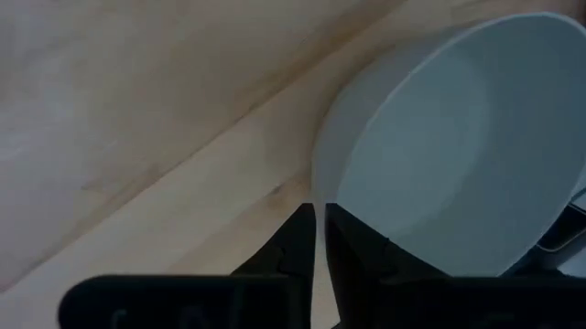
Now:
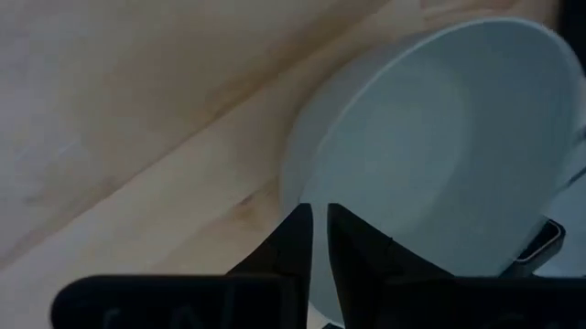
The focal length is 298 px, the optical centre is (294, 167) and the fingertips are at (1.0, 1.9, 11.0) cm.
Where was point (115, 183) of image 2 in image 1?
[159, 171]
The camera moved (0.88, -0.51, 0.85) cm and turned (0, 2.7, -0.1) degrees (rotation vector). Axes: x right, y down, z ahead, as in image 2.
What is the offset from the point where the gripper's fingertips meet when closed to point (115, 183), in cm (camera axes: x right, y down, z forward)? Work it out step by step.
Same point in image 1: (159, 171)
Lens distortion: small
With the camera's turn undone = (159, 171) rotated by (0, -2.7, 0.1) degrees = (142, 171)
Shift in x = 142 - 115 = 27 px
Pixels from centre = 142 - 294 = -152 px
Depth = (focal length * move right - pixels from centre * move ahead) / shift = (298 * 0.88 - (-152) * 0.85) / 27 = (262.24 - (-129.2)) / 27 = 391.44 / 27 = 14.5 cm
Right of the camera = (x - centre x) * depth / focal length = (115 - 294) * 14.5 / 298 = -8.7 cm
Down from the camera = (y - centre y) * depth / focal length = (183 - 167) * 14.5 / 298 = 0.8 cm
Offset = (right, down, depth) - fingertips = (-8.7, 0.8, 14.5) - (1.0, 1.9, 11.0) = (-9.7, -1.1, 3.5) cm
Would the fingertips close on that exact spot? no
